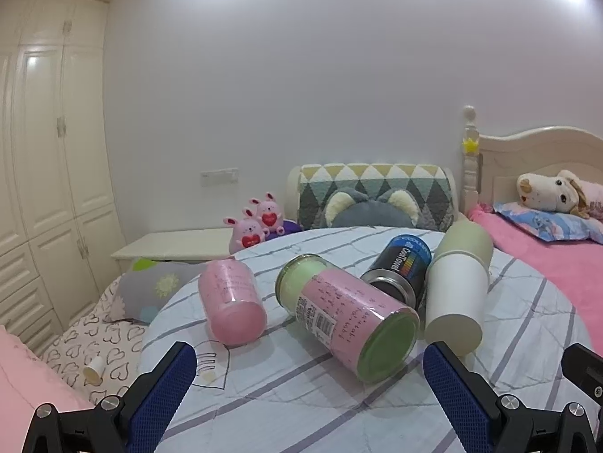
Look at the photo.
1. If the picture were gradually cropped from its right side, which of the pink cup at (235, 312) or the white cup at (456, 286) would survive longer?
the pink cup
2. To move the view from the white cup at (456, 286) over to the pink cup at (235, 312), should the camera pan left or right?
left
